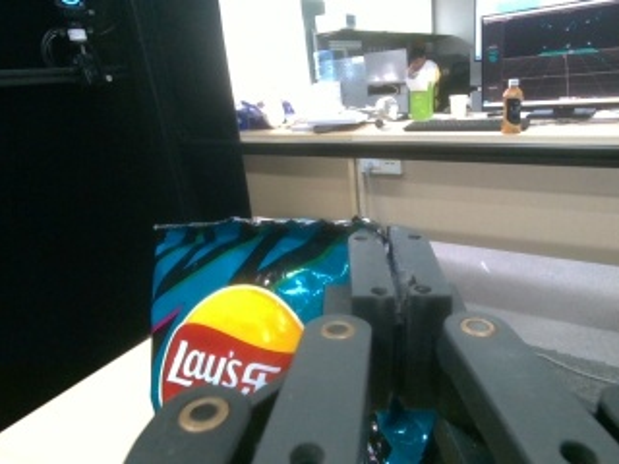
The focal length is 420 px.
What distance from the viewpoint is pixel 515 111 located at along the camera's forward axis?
1245mm

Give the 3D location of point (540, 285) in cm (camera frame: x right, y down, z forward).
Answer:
(100.1, 23.0, 173.5)

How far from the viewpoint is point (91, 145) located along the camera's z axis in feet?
4.242

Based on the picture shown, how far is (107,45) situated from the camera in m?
1.257

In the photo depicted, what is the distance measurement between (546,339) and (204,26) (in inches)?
59.38

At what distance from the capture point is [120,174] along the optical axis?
1.363 m

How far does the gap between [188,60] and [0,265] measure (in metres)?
0.754

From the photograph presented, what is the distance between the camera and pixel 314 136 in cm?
126.5

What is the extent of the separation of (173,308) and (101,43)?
1.340 metres

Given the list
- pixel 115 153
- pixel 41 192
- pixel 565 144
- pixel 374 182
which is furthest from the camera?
pixel 374 182

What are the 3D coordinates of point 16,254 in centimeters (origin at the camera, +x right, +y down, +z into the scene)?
(-77.5, 5.9, 118.4)

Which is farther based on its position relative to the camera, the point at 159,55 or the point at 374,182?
the point at 374,182

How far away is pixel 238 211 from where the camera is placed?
1.413 m

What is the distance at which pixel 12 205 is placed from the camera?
1167 millimetres

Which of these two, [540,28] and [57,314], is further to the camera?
[540,28]

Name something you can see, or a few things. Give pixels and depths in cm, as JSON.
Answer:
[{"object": "chips bag", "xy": [229, 329], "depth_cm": 13.6}]

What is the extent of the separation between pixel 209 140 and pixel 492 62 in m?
1.075

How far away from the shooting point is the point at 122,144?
53.44 inches
